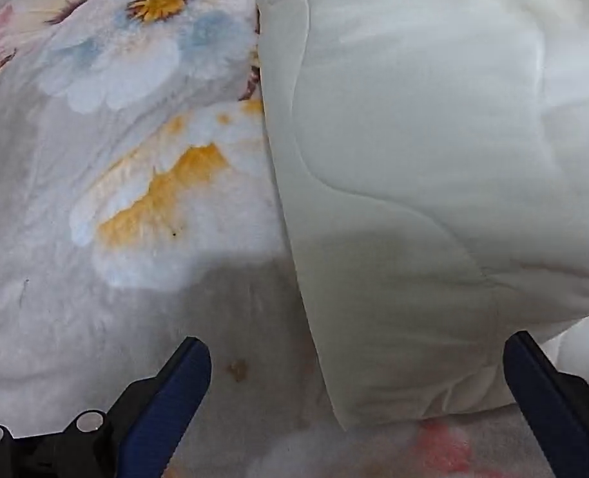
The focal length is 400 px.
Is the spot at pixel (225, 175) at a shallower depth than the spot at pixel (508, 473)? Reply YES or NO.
NO
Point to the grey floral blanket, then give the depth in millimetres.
(33, 207), 248 mm
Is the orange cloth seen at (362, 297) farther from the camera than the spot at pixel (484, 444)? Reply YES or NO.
I don't see the orange cloth anywhere in the frame.
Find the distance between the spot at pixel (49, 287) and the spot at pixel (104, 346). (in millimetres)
I'd say 60 mm.
